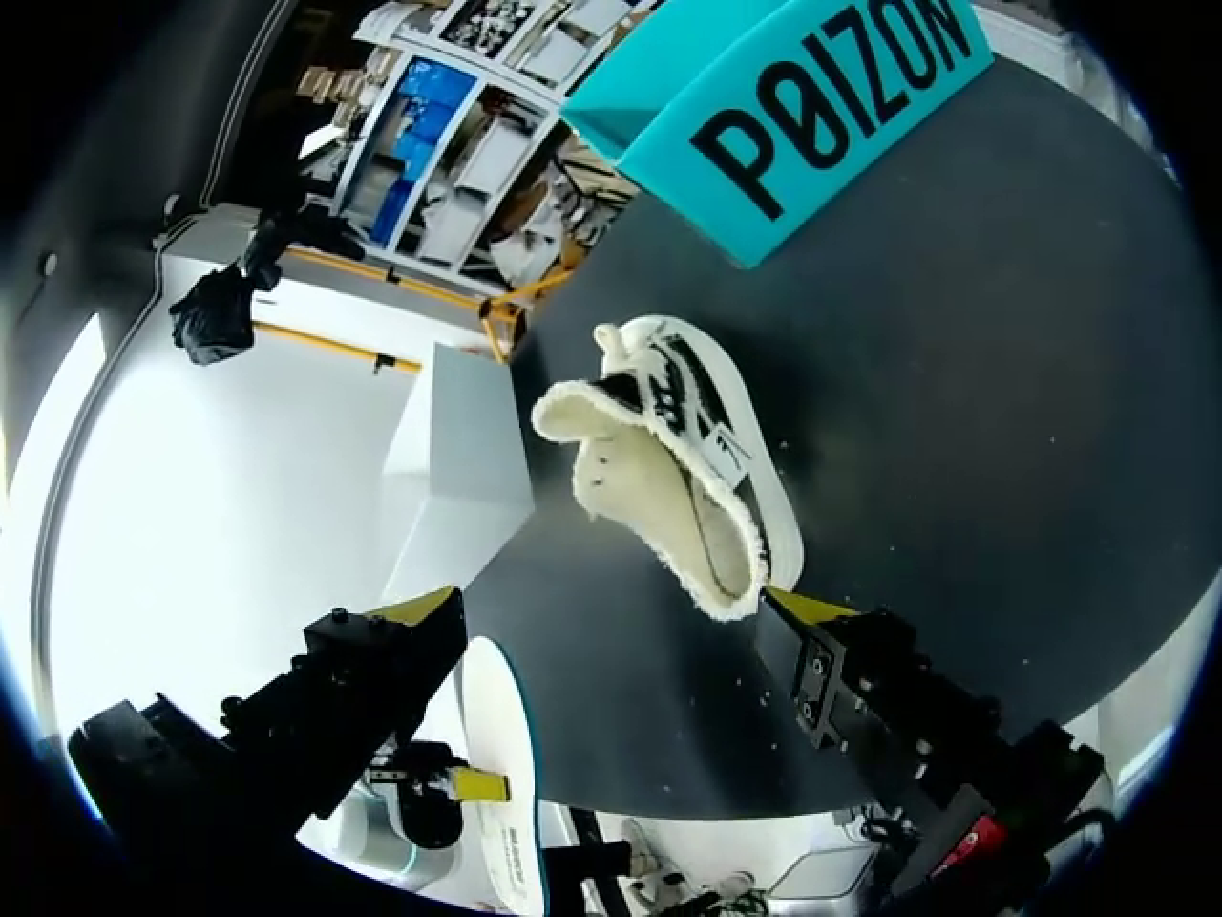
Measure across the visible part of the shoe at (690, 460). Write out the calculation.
Real size ≈ 12.6 cm
Endpoints: (597, 515), (757, 422)
Size in the image = √((757 − 597)² + (515 − 422)²) = 185 px
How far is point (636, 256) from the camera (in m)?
0.444
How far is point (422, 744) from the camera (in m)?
0.259
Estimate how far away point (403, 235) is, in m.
2.046
